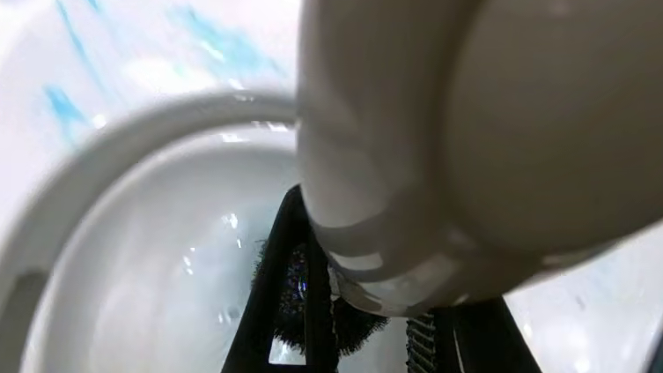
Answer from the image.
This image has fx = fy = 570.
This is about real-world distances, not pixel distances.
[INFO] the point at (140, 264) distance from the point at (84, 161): 11.4cm
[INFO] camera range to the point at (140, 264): 39.1cm
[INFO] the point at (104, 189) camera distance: 33.3cm
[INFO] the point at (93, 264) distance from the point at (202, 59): 16.1cm
